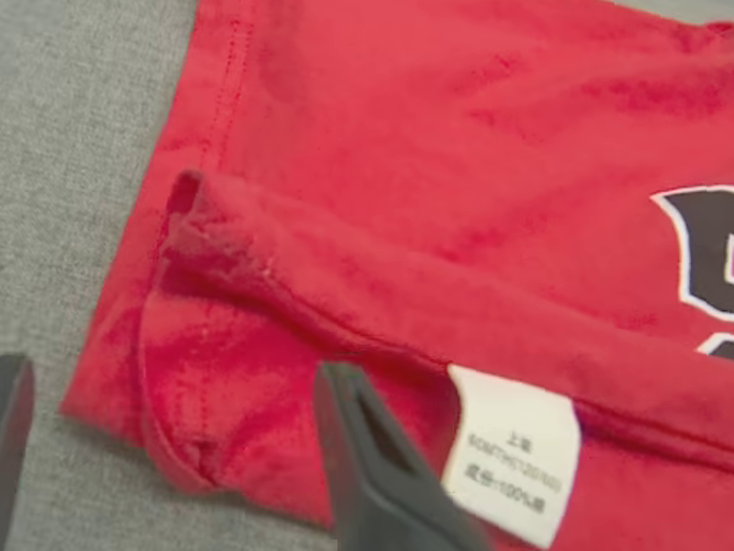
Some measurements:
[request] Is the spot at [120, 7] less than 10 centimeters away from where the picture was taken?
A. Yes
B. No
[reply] B
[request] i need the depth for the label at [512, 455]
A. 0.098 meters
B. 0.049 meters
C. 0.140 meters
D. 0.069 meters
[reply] C
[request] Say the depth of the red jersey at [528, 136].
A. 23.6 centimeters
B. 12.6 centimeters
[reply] A
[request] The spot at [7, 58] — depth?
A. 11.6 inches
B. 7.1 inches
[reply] B
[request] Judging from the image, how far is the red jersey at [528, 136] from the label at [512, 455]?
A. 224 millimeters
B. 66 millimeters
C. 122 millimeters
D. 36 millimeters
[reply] C
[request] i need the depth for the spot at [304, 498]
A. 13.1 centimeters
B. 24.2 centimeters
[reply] A
